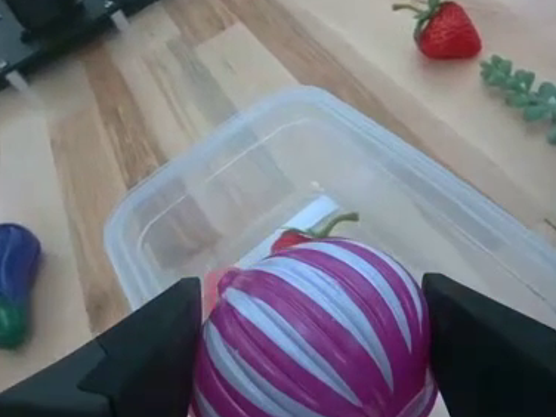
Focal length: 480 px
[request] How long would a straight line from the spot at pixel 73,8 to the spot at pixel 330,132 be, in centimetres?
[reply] I'd say 32.0 centimetres.
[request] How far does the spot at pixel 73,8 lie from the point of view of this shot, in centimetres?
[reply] Depth: 42.5 centimetres.
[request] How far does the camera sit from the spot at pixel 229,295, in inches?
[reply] It's 3.6 inches away.
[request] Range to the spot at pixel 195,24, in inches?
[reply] 15.8 inches from the camera.
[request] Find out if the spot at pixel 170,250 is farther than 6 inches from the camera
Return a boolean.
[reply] True
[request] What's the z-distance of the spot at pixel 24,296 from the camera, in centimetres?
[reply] I'd estimate 26.1 centimetres.
